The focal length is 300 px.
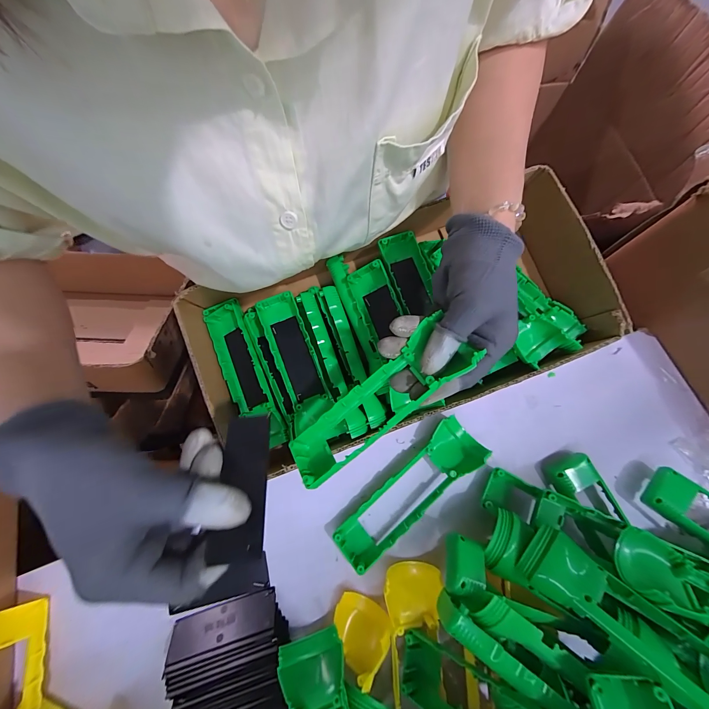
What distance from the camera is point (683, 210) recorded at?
0.273m

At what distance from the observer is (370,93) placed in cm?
15.3

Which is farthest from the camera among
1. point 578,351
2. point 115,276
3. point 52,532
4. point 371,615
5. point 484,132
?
point 115,276

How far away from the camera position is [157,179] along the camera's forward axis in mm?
171

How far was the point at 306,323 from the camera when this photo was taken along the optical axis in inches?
12.65

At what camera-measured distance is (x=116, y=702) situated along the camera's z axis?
25.2cm

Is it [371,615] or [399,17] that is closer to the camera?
[399,17]

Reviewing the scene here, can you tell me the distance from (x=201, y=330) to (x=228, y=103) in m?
0.226

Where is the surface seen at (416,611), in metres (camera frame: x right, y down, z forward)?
(0.055, 0.227, 0.264)

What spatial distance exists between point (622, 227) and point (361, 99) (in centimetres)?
58.8

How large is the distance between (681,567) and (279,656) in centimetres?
31.4

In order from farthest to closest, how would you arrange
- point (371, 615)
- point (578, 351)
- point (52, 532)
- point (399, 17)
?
1. point (578, 351)
2. point (371, 615)
3. point (52, 532)
4. point (399, 17)

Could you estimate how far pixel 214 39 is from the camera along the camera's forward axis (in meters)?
0.137

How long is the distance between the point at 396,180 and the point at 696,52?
2.911 feet

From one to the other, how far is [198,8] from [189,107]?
0.051m

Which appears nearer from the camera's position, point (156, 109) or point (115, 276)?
point (156, 109)

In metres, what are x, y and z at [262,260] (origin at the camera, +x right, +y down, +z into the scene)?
(-0.068, -0.070, 0.224)

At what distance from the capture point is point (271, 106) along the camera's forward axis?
0.161 m

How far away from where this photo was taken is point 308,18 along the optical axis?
0.125m

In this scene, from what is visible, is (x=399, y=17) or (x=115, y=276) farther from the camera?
(x=115, y=276)

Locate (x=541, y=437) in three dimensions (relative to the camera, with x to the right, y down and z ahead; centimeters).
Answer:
(19.5, 8.6, 31.2)

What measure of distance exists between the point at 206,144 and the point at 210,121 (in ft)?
0.037

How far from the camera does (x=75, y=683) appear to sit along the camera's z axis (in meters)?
0.252
